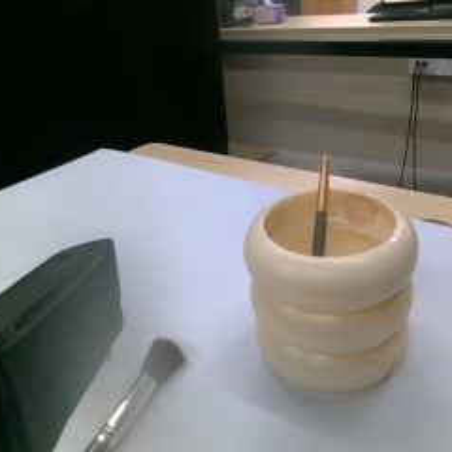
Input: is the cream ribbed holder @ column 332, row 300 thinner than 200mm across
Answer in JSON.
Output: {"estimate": true}
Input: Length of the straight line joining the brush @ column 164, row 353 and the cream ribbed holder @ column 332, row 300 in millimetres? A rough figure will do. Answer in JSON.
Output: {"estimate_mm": 129}
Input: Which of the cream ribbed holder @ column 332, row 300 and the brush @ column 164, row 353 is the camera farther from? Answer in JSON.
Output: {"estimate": "brush"}
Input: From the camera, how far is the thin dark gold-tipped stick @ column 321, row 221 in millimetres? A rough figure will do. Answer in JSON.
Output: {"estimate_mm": 260}
